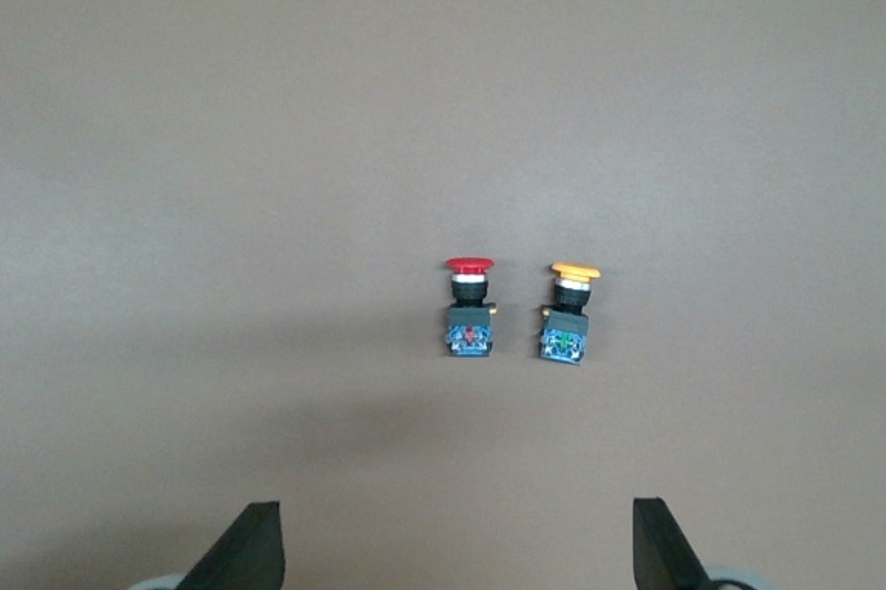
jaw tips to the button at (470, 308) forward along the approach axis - 12.2 in
